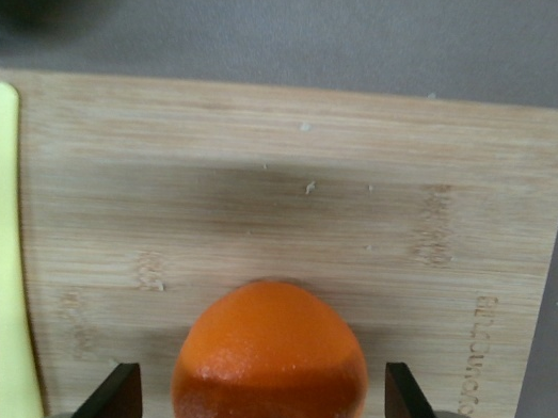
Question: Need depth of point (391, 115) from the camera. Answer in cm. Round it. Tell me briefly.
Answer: Relative to the camera, point (391, 115) sits at a depth of 17cm.

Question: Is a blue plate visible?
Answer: No.

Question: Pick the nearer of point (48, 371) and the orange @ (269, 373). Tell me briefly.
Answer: Depth-wise, of point (48, 371) and the orange @ (269, 373), the nearer is the orange @ (269, 373).

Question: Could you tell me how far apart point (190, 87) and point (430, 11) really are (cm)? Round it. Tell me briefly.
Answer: Between point (190, 87) and point (430, 11), the distance is 10cm.

